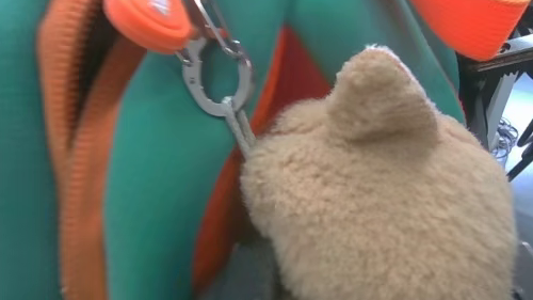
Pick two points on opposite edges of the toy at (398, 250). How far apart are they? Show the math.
Actual size ≈ 4.2 cm
Opposite edges: (274, 250), (515, 250)
Size in the image = 515 - 274 = 241 px
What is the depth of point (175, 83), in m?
0.075
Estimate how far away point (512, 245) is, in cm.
7.3
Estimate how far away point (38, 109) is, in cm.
7.3
